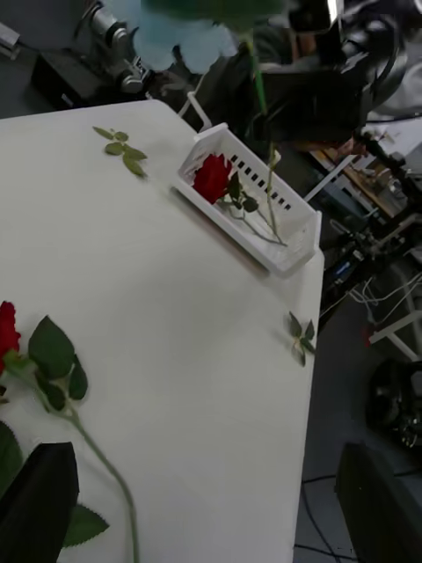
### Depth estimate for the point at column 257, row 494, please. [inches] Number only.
17.3

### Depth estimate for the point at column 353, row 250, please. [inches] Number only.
50.8

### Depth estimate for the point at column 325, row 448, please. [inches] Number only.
68.4

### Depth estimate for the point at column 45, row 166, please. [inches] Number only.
22.2

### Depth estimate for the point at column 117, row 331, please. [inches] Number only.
18.0

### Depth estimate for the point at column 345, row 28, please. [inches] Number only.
12.7

